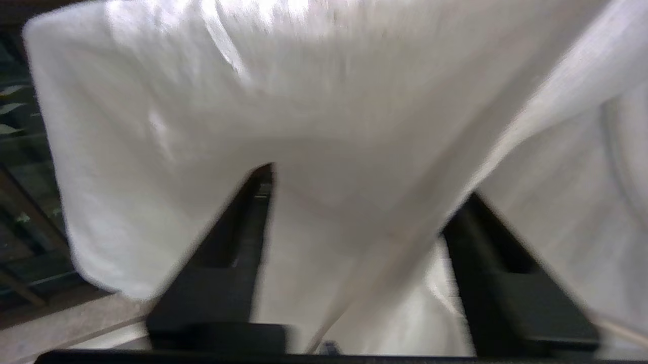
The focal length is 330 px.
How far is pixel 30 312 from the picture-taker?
2.496 feet
